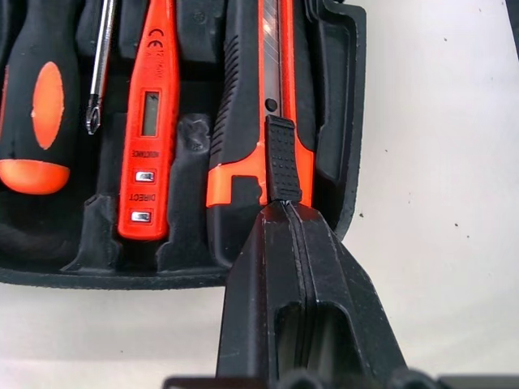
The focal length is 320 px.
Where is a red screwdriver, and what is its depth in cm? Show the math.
Location: (147, 121)
Endpoints: (127, 117), (175, 121)
Size in the image = sqrt((175 - 127)^2 + (121 - 117)^2) = 48 px
Actual size ≈ 1.6 cm
Distance from the camera = focal length * actual size / size in the image = 320 * 1.6 / 48 = 10.7 cm
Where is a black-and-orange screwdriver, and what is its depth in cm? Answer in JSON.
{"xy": [36, 114], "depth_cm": 10.5}
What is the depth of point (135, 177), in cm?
10.9
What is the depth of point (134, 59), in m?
0.121
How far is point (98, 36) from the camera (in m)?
0.118
